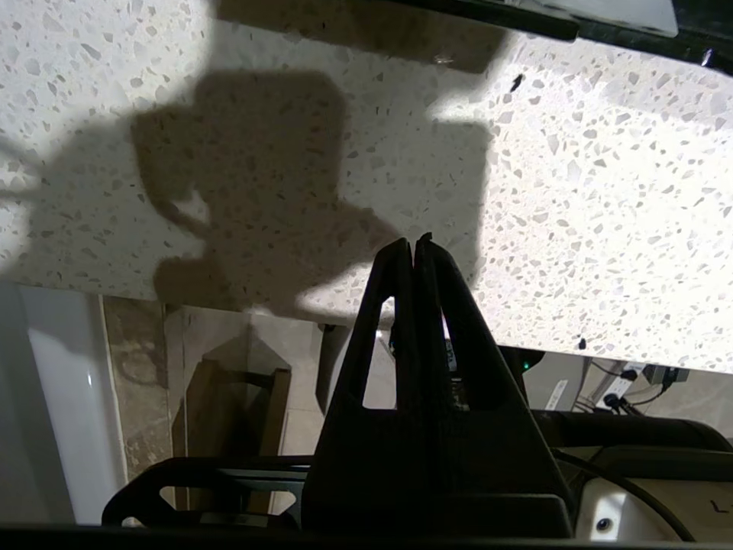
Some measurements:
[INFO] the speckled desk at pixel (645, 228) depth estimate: 18.7 centimeters
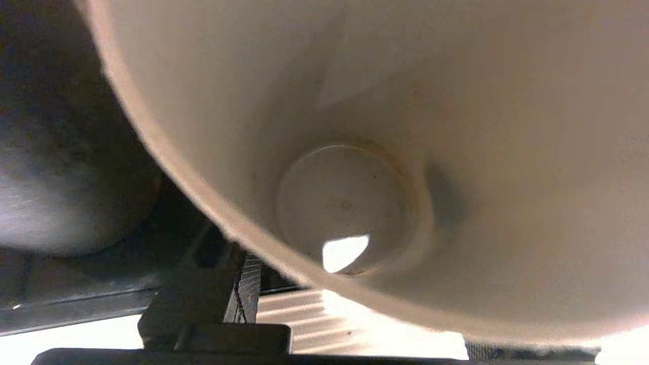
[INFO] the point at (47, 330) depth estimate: 12.0 centimeters
